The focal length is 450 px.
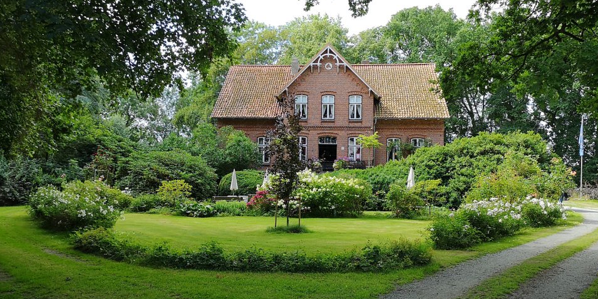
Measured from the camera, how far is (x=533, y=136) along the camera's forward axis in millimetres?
20716

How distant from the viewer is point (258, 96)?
34332 millimetres

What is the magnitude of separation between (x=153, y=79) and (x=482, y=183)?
43.7 ft

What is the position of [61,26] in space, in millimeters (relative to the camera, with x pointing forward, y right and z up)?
(6115, -3186, 1657)

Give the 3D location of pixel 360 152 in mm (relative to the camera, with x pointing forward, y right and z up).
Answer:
(31891, 4335, -175)

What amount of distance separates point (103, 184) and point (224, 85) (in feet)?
63.3

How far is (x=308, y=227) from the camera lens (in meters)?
14.0

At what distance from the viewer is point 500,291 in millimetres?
6983

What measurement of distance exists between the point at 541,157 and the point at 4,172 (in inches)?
888

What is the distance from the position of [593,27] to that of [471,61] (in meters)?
2.51

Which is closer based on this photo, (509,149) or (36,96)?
(36,96)

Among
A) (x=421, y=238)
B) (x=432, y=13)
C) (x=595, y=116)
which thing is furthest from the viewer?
(x=432, y=13)

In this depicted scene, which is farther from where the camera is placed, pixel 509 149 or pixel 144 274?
pixel 509 149

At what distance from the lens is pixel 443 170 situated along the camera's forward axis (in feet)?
69.3

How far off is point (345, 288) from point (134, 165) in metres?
17.5

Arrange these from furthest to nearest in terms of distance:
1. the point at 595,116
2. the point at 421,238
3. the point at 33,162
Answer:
the point at 33,162 > the point at 421,238 > the point at 595,116

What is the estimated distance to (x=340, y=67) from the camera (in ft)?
105

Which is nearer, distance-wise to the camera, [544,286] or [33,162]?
[544,286]

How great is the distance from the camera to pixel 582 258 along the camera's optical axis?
964 cm

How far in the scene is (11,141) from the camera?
9107 mm

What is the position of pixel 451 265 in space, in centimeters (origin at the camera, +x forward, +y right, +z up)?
(873, 296, -224)

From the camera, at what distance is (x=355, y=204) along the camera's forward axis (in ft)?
61.4

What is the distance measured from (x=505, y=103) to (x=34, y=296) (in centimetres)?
4486
